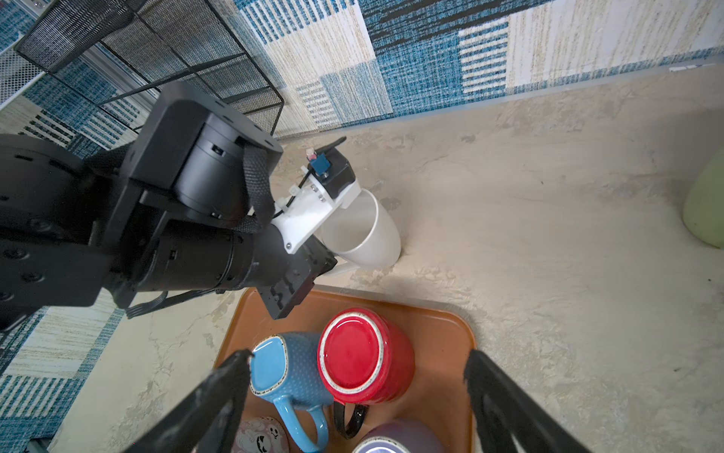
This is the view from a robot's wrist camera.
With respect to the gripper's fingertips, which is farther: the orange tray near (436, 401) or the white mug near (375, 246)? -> orange tray
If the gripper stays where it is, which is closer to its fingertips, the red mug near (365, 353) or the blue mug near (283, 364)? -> red mug
